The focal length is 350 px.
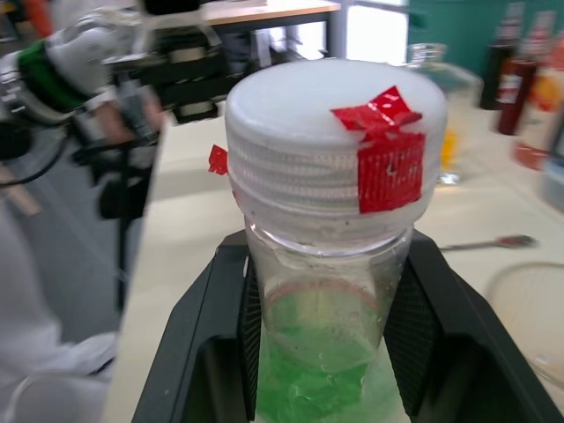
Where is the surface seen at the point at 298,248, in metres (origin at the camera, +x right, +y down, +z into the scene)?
(0.003, 0.007, 0.060)

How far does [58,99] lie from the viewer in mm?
309

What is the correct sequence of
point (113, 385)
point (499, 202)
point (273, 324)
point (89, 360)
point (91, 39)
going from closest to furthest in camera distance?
point (273, 324) < point (113, 385) < point (91, 39) < point (499, 202) < point (89, 360)

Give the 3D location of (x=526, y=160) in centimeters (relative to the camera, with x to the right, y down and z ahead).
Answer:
(28.6, -5.4, 40.1)

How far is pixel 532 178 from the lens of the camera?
38.9 centimetres

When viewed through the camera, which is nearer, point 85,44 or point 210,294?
point 210,294

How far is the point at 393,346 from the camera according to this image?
0.247 feet

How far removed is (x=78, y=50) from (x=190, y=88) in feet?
0.432

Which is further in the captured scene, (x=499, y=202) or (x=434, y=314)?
(x=499, y=202)

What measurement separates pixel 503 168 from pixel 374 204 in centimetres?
43.5

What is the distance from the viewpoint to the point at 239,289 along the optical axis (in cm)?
6.3

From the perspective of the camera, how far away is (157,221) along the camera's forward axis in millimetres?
361

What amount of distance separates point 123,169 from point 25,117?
619 mm

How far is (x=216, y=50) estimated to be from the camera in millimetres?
225

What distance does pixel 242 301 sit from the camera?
62 mm

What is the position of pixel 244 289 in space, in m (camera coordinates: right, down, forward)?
(-0.007, 0.015, 0.064)

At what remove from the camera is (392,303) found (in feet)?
0.240

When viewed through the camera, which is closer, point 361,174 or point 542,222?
point 361,174

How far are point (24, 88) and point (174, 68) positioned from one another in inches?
6.72

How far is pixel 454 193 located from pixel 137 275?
333 millimetres

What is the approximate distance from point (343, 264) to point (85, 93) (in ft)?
1.107

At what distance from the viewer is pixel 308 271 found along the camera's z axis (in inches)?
2.45

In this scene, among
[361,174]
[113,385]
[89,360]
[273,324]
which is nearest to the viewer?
[361,174]
